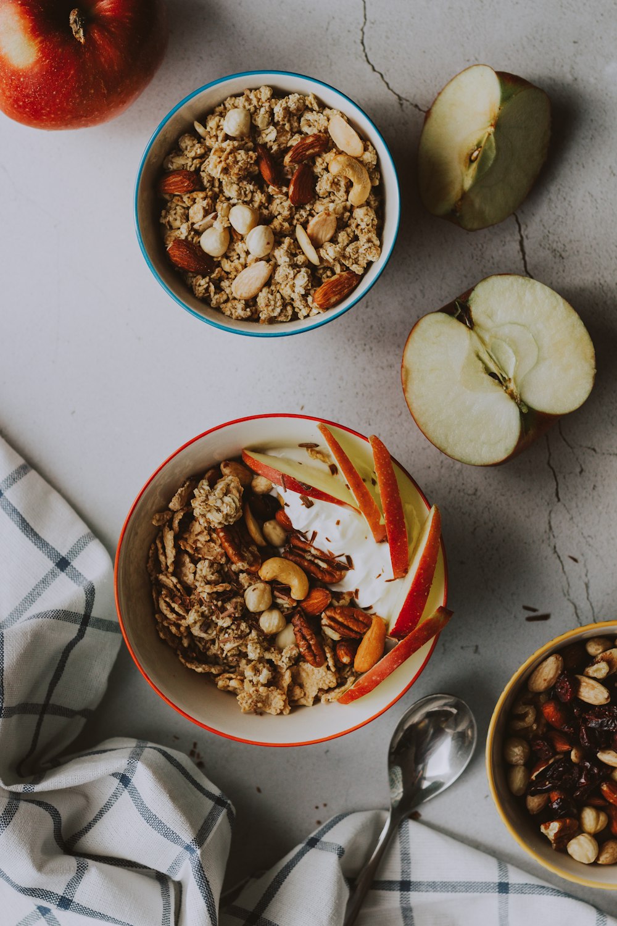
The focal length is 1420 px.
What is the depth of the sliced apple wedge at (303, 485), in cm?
69.1
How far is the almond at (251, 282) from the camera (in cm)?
70.0
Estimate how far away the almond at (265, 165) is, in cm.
70.1
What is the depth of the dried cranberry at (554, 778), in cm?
71.4
